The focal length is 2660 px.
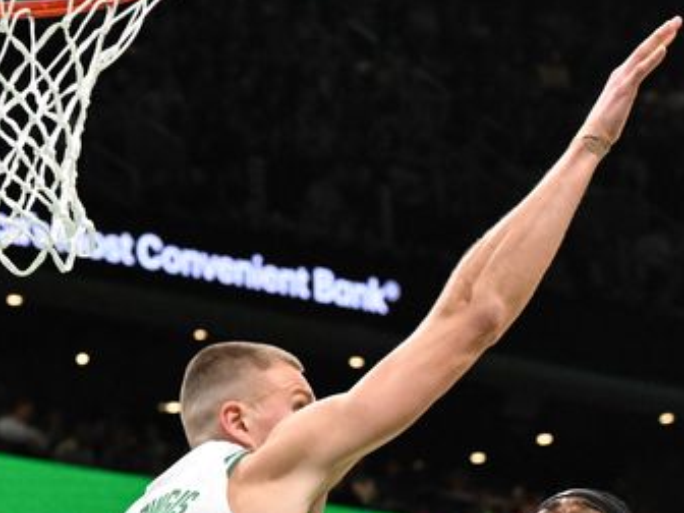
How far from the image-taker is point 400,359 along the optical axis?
466 centimetres

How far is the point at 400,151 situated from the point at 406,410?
848 inches

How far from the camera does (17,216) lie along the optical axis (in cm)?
728

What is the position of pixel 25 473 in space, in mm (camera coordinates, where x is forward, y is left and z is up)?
(21225, 2536, -1735)

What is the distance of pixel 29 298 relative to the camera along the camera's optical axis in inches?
913

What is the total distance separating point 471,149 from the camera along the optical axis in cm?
2657

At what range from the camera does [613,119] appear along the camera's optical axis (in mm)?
5032

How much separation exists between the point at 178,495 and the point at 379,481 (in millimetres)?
19864

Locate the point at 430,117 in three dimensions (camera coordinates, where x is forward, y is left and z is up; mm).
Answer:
(26621, -880, 1385)

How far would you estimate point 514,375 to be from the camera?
25.5 m

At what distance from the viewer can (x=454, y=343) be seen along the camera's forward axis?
4.73m

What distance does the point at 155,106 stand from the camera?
80.1 feet

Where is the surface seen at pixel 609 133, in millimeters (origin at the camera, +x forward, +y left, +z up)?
(5035, -503, 231)

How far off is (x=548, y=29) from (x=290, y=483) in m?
24.9

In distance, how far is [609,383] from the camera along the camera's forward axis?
25836 mm
